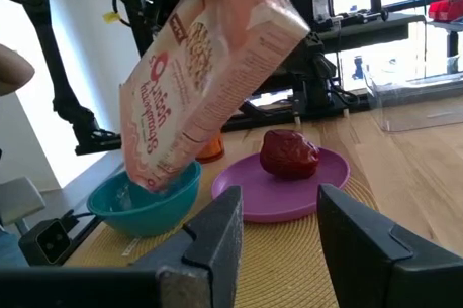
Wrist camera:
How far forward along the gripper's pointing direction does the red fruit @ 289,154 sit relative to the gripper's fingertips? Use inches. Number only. 13.0
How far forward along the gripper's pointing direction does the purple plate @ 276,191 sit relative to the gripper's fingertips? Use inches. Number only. 12.6
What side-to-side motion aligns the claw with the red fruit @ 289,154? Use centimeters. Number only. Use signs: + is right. 4.3
